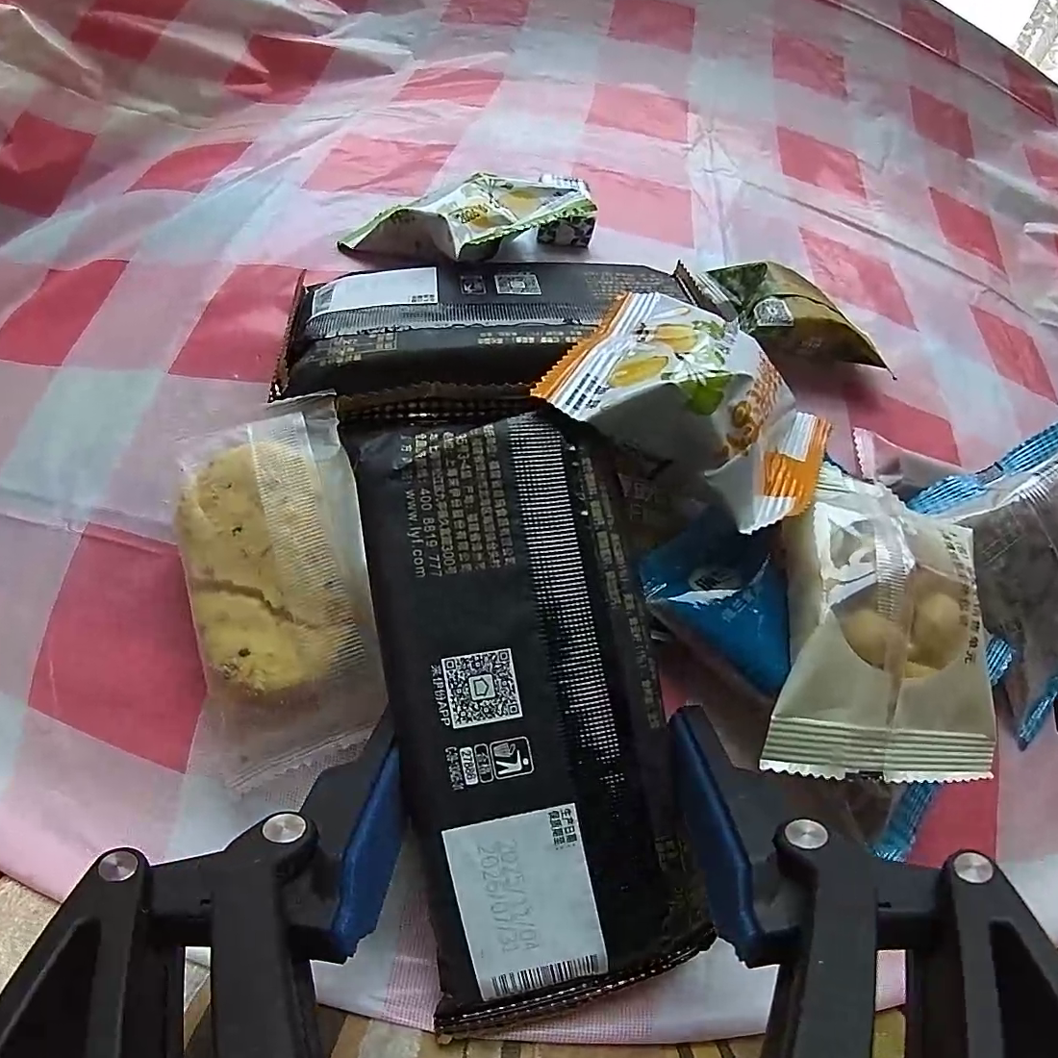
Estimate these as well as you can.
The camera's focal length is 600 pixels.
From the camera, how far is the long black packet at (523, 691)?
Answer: The long black packet at (523, 691) sits about 4.2 inches away.
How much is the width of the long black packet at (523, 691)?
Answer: The long black packet at (523, 691): about 1.9 inches.
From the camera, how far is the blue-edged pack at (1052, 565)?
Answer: 5.0 inches or so.
